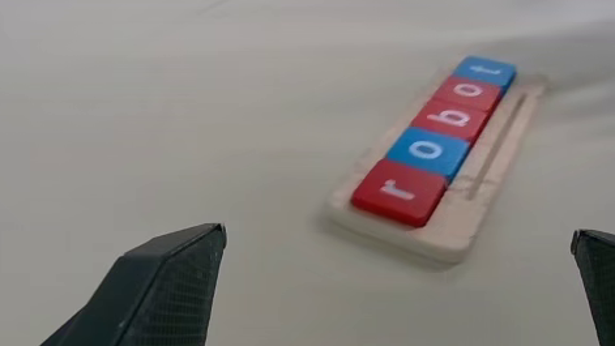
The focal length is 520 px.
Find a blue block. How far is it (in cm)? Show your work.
Pixel: (423, 150)
Edges: (397, 140), (461, 162)
Span in pixels = √((461 - 397)² + (162 - 140)²) = 68 px
Actual span ≈ 3.2 cm
Depth = focal length · actual span / span in pixels = 520 · 3.2 / 68 = 24.5 cm
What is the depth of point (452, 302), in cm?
18.3
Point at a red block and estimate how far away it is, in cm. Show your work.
Pixel: (400, 193)
Edges: (362, 180), (436, 204)
Span in pixels = √((436 - 362)² + (204 - 180)²) = 78 px
Actual span ≈ 3.2 cm
Depth = focal length · actual span / span in pixels = 520 · 3.2 / 78 = 21.3 cm
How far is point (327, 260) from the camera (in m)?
0.197
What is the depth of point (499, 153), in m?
0.249
